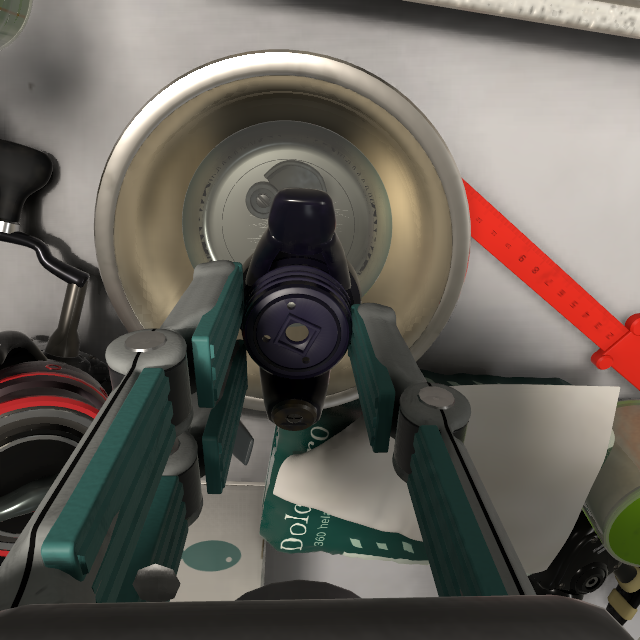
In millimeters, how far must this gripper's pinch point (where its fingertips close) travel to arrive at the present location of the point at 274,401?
20

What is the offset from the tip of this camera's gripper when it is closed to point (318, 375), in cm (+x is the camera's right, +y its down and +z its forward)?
(0.6, 0.6, 1.2)

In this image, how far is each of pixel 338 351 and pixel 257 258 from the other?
1.45 inches

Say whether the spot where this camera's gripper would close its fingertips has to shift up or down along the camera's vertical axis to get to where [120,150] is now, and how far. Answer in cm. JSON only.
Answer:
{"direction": "up", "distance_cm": 6.5}

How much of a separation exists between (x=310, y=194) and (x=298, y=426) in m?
0.072

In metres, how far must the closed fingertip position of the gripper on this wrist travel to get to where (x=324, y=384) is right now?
0.027

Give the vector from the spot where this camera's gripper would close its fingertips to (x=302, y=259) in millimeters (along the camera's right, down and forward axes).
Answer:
(1, -29, 10)

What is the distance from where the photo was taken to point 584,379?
0.261m

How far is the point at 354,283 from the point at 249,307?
0.037 meters

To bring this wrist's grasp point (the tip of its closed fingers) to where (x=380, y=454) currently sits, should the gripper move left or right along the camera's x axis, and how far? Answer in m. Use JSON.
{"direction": "right", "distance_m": 0.032}

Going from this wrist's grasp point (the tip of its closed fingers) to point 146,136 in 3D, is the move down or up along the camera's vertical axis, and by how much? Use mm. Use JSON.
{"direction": "up", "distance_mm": 69}

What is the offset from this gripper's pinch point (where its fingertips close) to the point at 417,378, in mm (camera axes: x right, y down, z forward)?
(29, 3, -24)

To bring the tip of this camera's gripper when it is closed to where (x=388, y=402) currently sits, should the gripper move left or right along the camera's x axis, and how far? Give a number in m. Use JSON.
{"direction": "right", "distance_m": 0.022}

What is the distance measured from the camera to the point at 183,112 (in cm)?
15.0

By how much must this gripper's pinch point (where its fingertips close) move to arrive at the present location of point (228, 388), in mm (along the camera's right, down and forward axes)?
(-18, 8, -8)

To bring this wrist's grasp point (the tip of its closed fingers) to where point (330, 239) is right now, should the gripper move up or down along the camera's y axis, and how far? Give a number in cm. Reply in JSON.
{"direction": "up", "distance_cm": 3.1}

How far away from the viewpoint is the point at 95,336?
0.778ft

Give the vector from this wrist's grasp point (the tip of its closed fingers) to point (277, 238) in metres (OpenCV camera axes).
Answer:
(-0.004, -0.031, -0.015)

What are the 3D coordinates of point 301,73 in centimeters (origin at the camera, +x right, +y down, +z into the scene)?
(-0.6, -7.5, 14.1)

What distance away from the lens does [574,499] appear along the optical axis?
9.08 inches
